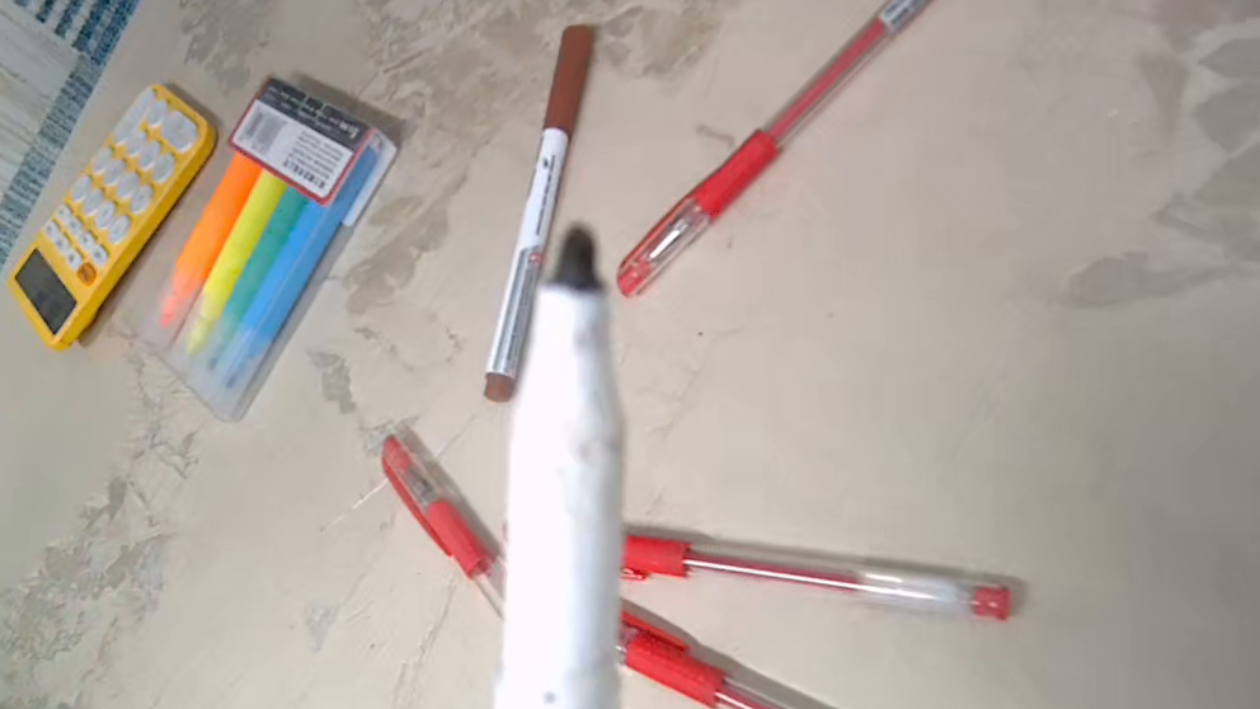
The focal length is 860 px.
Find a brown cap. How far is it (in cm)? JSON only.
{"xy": [579, 31], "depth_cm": 33.6}
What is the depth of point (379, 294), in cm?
36.7
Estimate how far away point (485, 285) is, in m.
0.337
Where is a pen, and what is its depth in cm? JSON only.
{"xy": [563, 106], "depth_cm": 33.3}
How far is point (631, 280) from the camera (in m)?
0.297
